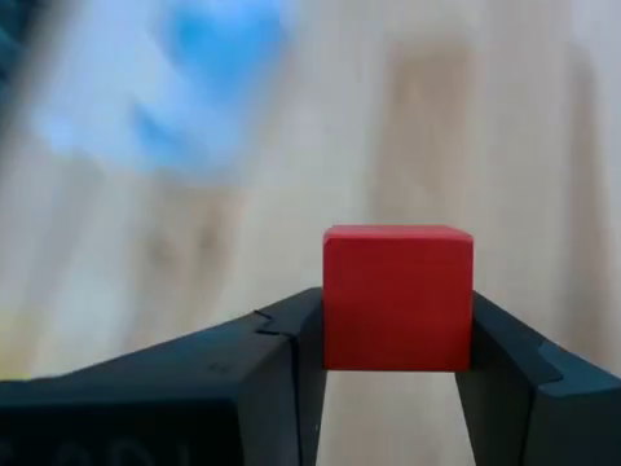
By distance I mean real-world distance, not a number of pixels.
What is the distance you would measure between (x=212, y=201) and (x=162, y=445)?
0.746ft

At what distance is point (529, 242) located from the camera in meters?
0.153

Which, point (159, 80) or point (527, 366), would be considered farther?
point (159, 80)

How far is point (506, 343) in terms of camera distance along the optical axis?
0.071m

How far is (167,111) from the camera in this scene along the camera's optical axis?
0.313m

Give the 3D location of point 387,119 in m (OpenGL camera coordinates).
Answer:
(0.039, 0.056, -0.206)

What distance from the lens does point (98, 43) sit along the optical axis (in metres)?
0.412

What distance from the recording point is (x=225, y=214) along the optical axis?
24.8cm

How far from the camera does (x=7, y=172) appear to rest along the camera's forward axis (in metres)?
0.432

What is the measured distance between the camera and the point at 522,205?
0.159 metres

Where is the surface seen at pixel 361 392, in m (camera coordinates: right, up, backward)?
(0.021, -0.066, -0.172)

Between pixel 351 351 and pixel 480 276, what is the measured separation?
9.7cm

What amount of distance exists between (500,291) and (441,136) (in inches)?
2.95

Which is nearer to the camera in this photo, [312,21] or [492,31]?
[492,31]

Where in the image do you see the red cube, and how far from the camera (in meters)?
(396, 298), 0.081 meters

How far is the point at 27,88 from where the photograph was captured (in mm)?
469

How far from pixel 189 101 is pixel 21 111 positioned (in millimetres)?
270

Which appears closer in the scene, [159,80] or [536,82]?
[536,82]
